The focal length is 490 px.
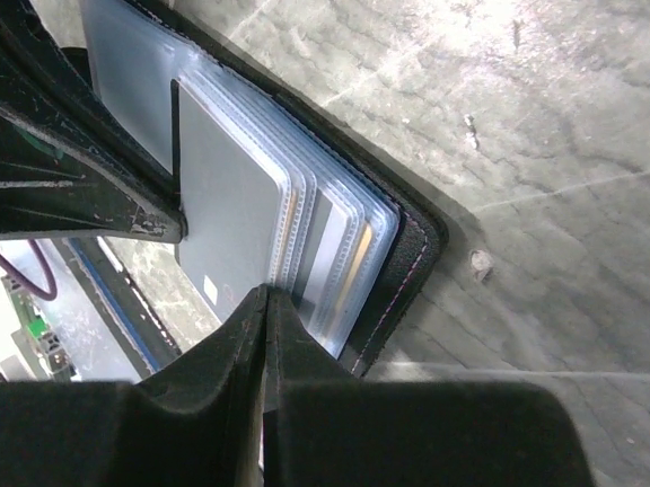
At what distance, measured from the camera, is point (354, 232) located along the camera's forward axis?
117mm

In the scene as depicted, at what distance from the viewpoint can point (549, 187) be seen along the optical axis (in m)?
0.092

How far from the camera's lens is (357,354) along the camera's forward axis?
142mm

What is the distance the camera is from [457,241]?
112mm

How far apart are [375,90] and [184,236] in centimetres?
10.0

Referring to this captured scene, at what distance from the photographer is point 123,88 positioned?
17.1cm

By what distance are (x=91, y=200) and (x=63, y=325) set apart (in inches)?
20.48

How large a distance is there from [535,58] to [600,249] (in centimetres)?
3.6

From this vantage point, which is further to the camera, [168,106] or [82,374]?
[82,374]

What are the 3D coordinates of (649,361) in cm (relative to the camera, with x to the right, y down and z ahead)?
(5.9, 2.1, 9.4)

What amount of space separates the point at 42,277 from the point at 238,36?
1.844ft

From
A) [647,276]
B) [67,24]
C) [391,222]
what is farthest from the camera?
[67,24]

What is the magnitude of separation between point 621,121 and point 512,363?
2.36 inches

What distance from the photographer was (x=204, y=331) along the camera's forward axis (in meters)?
0.253

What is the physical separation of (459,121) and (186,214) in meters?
0.108

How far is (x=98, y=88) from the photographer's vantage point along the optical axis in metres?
0.185

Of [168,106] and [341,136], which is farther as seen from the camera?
[168,106]

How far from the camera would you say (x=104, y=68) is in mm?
174

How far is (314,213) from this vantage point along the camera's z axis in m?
0.122

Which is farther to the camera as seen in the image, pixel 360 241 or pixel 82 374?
pixel 82 374

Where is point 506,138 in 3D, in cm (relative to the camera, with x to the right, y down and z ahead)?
(3.3, -2.0, 9.3)

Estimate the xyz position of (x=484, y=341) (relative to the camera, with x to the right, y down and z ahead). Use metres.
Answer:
(0.037, 0.023, 0.119)

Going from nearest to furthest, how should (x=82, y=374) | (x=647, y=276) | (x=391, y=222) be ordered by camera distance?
(x=647, y=276), (x=391, y=222), (x=82, y=374)
